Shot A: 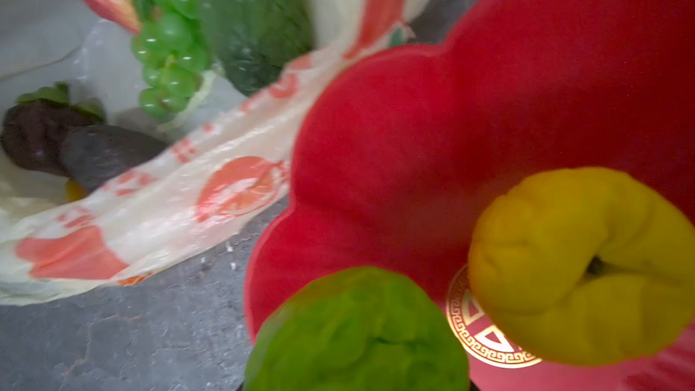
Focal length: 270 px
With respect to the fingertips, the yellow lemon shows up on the right side of the frame.
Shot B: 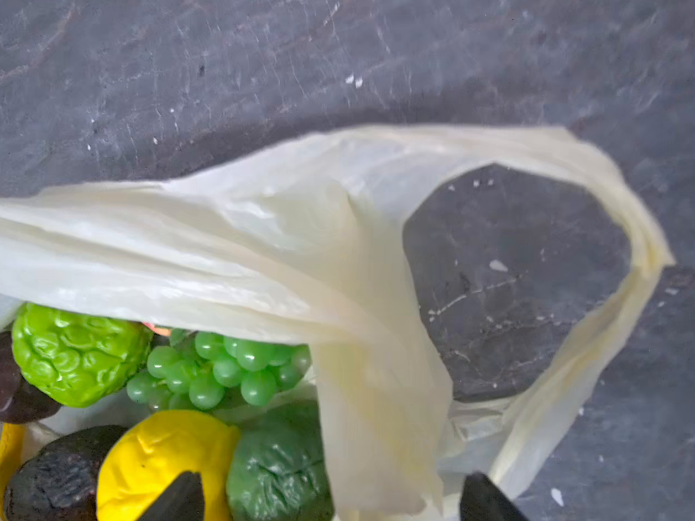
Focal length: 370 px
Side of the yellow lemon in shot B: left.
